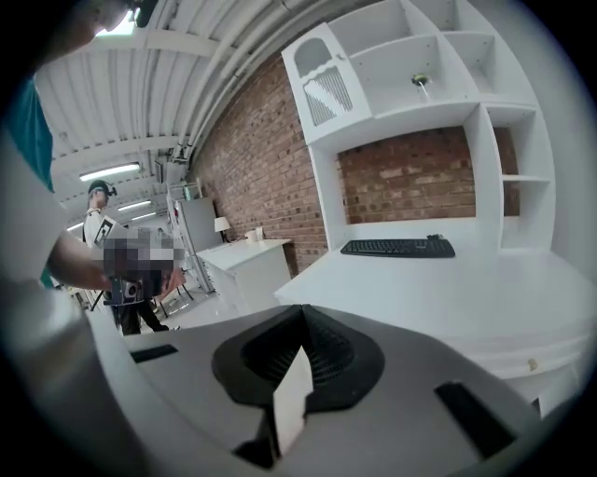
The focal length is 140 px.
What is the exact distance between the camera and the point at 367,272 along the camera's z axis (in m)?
0.429

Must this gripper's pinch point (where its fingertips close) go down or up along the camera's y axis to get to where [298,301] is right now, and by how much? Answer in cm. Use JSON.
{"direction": "down", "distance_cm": 11.7}

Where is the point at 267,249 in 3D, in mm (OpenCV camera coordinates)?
(-269, 80, 1081)

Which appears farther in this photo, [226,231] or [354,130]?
[226,231]

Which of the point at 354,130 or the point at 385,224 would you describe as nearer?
the point at 354,130

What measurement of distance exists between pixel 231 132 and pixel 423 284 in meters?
2.117

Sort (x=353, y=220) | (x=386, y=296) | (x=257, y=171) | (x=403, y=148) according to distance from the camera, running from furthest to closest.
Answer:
(x=257, y=171) → (x=353, y=220) → (x=403, y=148) → (x=386, y=296)

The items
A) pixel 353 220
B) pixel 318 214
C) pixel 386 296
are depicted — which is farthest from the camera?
pixel 318 214

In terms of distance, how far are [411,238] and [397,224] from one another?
0.449 feet

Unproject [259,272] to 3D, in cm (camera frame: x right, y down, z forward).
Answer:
(-31.3, 25.0, 101.6)

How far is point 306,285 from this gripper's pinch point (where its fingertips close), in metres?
0.349

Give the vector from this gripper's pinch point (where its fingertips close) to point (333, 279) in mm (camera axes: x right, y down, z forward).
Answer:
(108, 79, 332)

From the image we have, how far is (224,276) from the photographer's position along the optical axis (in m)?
1.066

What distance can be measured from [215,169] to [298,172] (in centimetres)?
167.6

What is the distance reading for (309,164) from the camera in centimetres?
93.6

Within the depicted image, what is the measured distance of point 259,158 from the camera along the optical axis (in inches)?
47.97

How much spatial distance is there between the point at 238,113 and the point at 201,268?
2.190 metres

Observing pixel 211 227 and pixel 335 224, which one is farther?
pixel 211 227

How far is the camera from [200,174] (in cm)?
235.7

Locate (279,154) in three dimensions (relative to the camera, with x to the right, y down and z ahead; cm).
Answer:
(-18.7, -70.4, 106.5)

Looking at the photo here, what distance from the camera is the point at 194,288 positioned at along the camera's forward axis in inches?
90.99

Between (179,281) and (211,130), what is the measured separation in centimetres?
241.7

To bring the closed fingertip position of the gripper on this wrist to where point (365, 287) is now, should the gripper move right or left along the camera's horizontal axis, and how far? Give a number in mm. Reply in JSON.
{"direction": "right", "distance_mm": 182}

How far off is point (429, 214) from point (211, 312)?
2363 millimetres

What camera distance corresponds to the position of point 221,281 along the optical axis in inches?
55.19

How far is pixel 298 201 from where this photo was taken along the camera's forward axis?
3.609 ft

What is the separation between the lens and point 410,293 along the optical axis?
0.939ft
